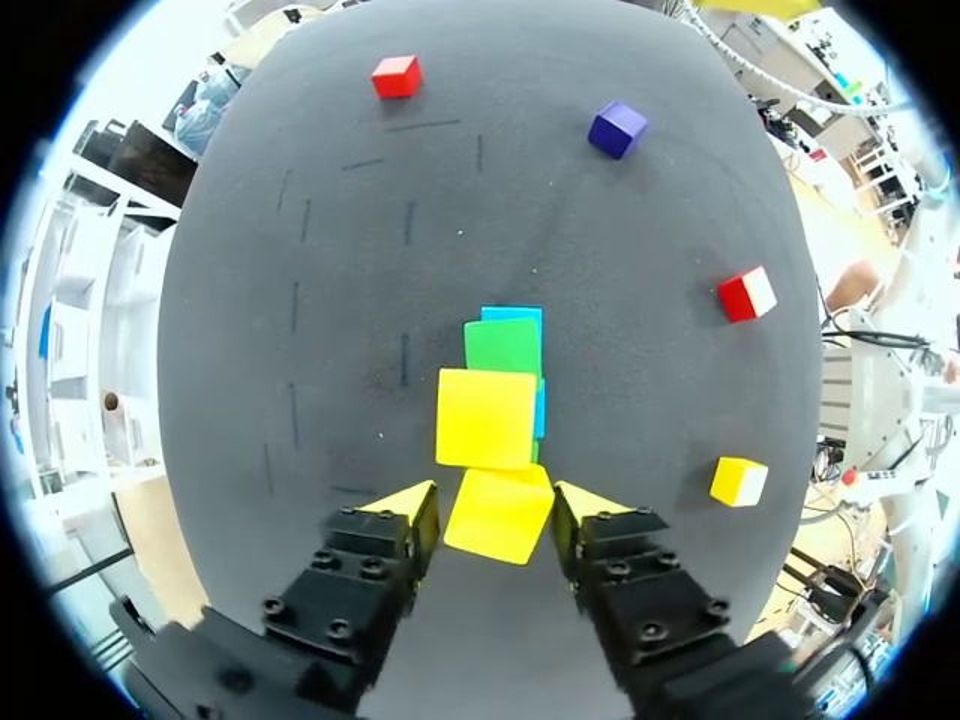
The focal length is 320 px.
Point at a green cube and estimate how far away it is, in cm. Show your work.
Position in the image: (504, 345)
Edge pixels: (465, 351), (540, 351)
Span in the image = 540 - 465 = 75 px
Actual span ≈ 3.0 cm
Depth = focal length × actual span / span in the image = 320 × 3.0 / 75 = 12.8 cm
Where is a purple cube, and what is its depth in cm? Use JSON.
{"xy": [618, 126], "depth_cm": 15.5}
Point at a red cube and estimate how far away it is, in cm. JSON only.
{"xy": [747, 299], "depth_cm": 15.7}
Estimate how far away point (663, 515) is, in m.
0.183
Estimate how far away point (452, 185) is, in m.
0.186
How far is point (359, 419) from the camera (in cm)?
18.5
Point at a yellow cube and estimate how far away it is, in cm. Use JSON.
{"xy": [738, 479], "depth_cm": 15.7}
